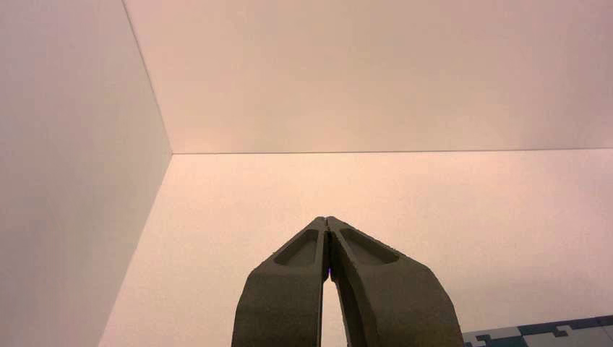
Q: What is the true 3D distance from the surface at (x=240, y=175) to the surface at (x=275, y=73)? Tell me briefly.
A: Somewhere around 8.4in.
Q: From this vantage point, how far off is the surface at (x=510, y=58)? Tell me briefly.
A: Approximately 21.9in.
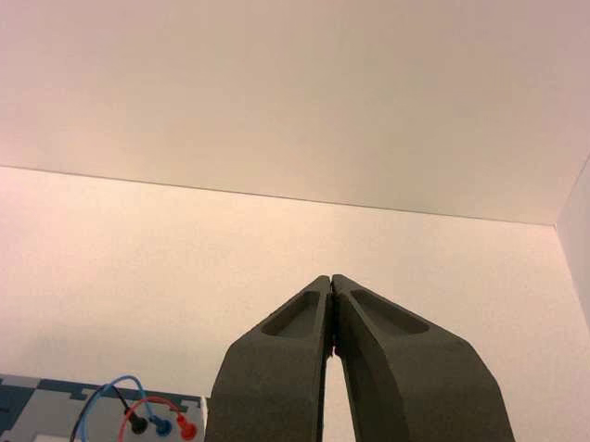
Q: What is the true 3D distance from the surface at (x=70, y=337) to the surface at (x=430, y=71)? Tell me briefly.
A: Somewhere around 23.2in.
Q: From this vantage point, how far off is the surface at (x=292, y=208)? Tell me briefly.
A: Approximately 26.9in.
